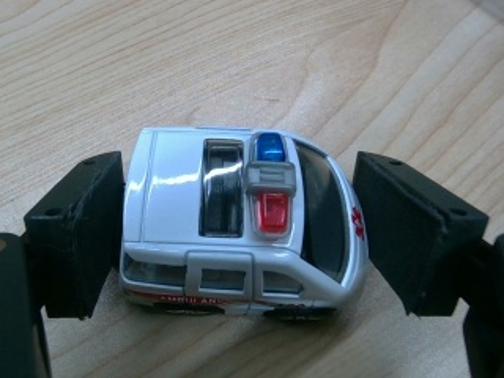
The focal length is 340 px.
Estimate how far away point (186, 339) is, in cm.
9.1
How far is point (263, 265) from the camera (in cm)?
7.5
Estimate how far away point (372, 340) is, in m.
0.09
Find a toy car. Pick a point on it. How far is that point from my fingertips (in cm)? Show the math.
Where the fingertips would meet: pixel (232, 173), depth ≈ 10.8 cm
Toy car: pixel (243, 232), depth ≈ 7.7 cm
Ahead = object depth − fingertip depth = 7.7 − 10.8 = -3.1 cm
Right of the fingertips ≈ 0.1 cm
Down from the fingertips ≈ 1.4 cm
Straight-line distance = √(ahead² + right² + down²) = √((-3.1)² + 0.1² + 1.4²) = 3.4 cm
